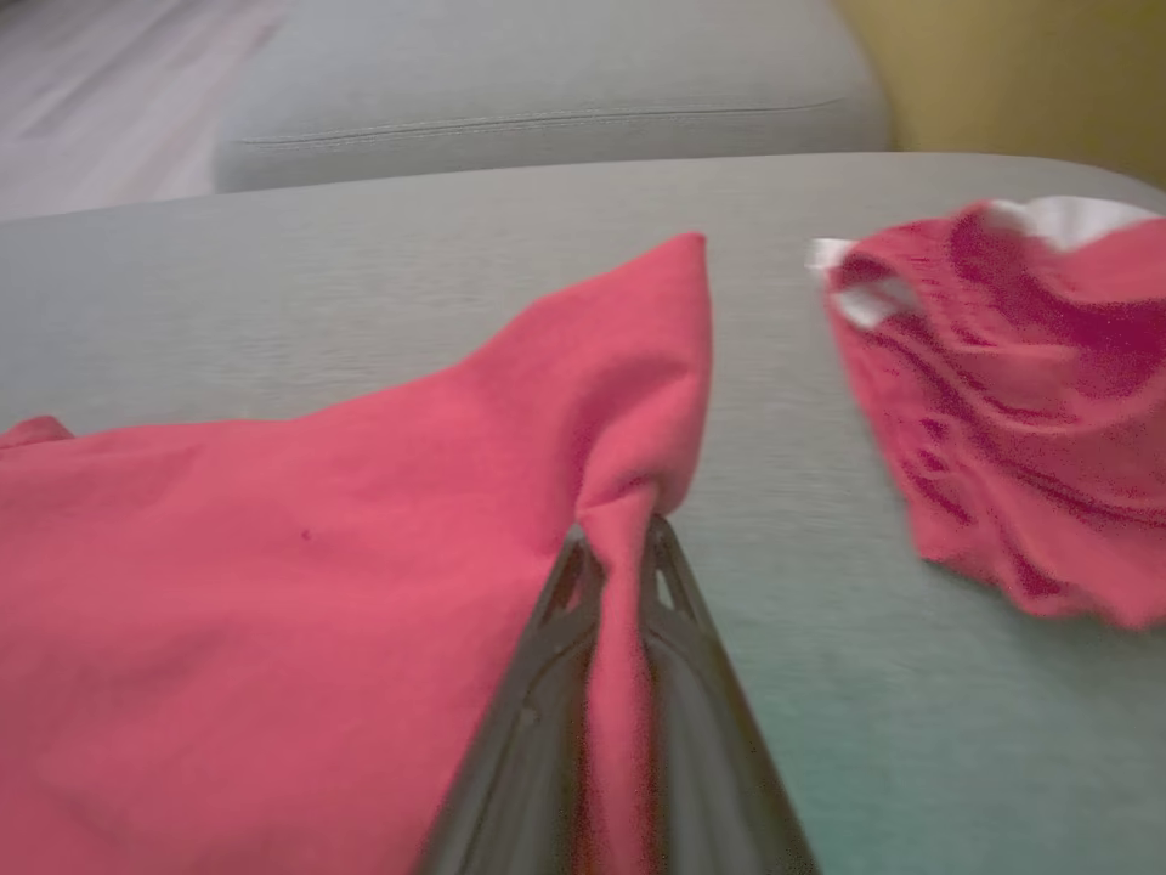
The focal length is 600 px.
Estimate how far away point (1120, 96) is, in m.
0.369
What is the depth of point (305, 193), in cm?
30.5
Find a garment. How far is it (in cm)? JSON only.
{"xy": [1120, 387], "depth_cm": 15.6}
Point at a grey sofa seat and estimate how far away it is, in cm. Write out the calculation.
Location: (412, 86)
Endpoints: (232, 97), (861, 57)
Size in pixels = sqrt((861 - 232)**2 + (97 - 57)**2) = 630 px
Real size ~ 49.8 cm
Depth = focal length * real size / size in pixels = 600 * 49.8 / 630 = 47.4 cm
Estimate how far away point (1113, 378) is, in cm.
15.9
